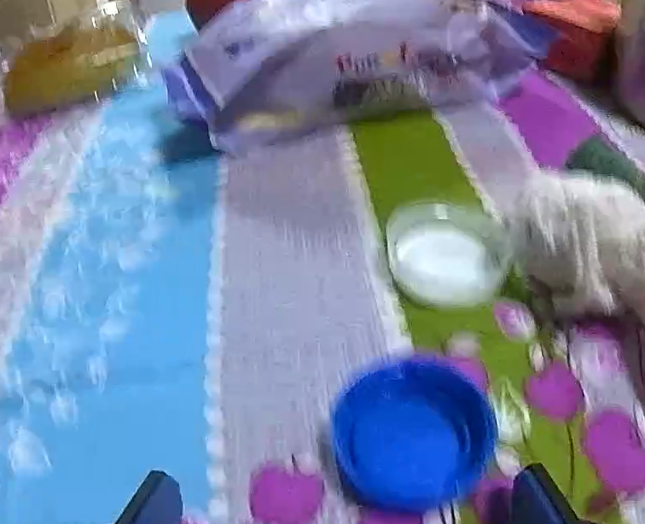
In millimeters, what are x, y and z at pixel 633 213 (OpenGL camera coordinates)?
(92, 18, -137)

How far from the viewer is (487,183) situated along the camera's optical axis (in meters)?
0.210

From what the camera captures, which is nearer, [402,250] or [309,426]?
[309,426]

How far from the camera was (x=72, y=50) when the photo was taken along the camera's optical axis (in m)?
0.291

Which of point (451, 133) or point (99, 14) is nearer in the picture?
point (451, 133)

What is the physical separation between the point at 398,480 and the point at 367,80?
0.571ft

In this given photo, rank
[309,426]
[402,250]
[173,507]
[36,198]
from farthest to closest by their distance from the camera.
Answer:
[36,198], [402,250], [309,426], [173,507]

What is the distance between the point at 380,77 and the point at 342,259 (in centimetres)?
10.0

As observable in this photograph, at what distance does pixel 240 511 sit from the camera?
0.377 ft

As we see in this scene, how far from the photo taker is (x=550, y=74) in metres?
0.304

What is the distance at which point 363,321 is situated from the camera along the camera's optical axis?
0.157 m

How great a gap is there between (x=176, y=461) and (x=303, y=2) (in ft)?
0.703

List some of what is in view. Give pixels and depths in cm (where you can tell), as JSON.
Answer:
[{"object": "blue bottle cap", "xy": [414, 434], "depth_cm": 12.4}, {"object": "flowered tablecloth", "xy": [88, 330], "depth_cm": 16.1}, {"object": "crumpled white tissue", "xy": [608, 270], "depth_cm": 13.7}, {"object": "purple snack bag", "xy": [352, 57], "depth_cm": 21.8}, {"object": "clear round lid", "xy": [448, 253]}]

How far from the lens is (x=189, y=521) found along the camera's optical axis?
0.371ft

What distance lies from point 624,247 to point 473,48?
0.150m

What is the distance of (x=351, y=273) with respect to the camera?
173 millimetres

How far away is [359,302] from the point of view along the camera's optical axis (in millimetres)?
163

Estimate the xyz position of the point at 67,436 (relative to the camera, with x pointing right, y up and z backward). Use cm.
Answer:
(-7.4, -4.7, -13.1)
